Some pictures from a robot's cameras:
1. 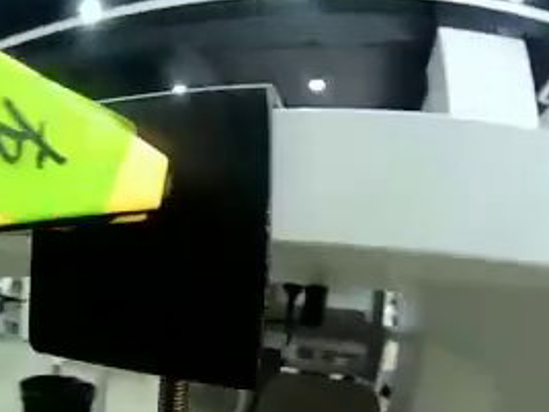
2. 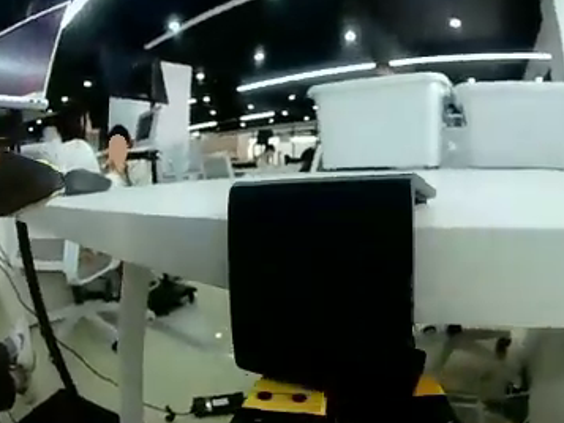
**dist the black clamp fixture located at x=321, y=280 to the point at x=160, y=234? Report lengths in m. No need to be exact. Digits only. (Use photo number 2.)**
0.08

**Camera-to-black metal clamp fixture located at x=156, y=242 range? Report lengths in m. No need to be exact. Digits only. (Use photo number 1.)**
0.07

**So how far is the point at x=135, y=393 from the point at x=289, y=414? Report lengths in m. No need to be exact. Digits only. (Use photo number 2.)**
0.74

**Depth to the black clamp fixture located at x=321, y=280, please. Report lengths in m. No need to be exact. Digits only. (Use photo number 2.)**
0.07

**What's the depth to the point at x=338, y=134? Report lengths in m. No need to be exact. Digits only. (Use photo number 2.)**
1.00

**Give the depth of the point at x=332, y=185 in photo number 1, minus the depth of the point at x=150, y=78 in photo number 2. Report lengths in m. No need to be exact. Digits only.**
-1.78

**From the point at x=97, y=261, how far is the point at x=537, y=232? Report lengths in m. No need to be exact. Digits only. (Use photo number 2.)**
1.58

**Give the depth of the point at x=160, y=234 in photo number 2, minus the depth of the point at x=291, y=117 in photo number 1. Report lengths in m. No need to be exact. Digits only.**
0.05

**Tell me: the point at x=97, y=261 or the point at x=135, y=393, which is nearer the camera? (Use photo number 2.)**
point at x=135, y=393

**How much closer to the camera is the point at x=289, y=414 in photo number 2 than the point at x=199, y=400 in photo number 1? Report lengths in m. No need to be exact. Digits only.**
0.82

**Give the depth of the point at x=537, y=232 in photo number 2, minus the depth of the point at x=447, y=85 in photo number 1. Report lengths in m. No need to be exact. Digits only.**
-2.90

